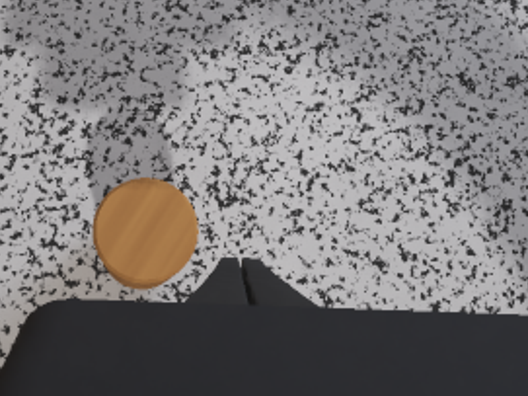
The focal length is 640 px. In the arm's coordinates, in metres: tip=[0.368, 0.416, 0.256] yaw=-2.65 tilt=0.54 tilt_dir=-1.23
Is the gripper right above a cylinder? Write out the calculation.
Cylinder: at (145, 233)
Where the gripper would land: (179, 290)
Error right in the image ≈ -0.018 m
Error up in the image ≈ 0.017 m
Image right, in the arm's axes = (cos(yaw), sin(yaw)) = (cos(-2.65), sin(-2.65)) = (-0.882, -0.472)
Image up, in the arm's axes = (-sin(yaw), cos(yaw)) = (0.472, -0.882)
Move = error right · image right + error up · image up = -0.018 · (-0.882, -0.472) + 0.017 · (0.472, -0.882) = (0.024, -0.006) m
Target = tip + move = (0.368, 0.416) + (0.024, -0.006) = (0.392, 0.410) m
Distance to move = √(0.024² + (-0.006)²) = 0.025 m
Lined up (within 0.02 m)? 0.025 ≥ 0.02, so no
